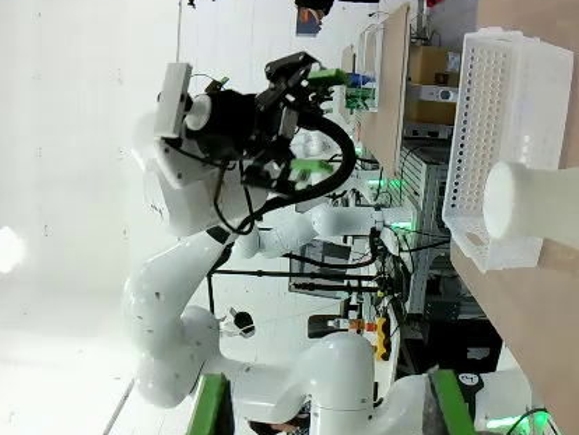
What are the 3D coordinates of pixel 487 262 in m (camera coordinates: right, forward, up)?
(0.235, 0.565, -0.051)

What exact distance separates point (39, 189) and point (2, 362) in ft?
5.33

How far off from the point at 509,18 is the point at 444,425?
0.73 meters

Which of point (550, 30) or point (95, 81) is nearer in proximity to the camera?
point (550, 30)

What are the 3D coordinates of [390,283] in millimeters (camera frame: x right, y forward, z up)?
(444, 2163, -286)

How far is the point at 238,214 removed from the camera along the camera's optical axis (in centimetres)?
59.6

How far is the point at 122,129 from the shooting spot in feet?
13.98

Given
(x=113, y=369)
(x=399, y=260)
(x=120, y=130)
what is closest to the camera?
(x=399, y=260)

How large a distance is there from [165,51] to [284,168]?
393.7 centimetres

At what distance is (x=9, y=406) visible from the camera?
313.7 centimetres

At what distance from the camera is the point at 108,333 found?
13.785 ft

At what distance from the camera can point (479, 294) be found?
0.78 meters

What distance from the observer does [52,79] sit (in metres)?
4.03

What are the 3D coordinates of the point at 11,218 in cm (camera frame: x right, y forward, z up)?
(-266.9, 434.5, 2.9)

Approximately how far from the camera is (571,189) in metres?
0.30

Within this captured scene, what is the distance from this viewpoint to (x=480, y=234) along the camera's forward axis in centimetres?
68.6

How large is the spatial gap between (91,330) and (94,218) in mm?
1035

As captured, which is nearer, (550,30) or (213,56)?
(550,30)

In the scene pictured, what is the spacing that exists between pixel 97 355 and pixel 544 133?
407.8cm

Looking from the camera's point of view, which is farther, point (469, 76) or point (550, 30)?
point (469, 76)

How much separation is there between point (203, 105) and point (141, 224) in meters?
4.28

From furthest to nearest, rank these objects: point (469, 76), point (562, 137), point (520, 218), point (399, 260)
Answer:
point (399, 260), point (469, 76), point (562, 137), point (520, 218)

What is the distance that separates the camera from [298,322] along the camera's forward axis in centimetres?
451.7
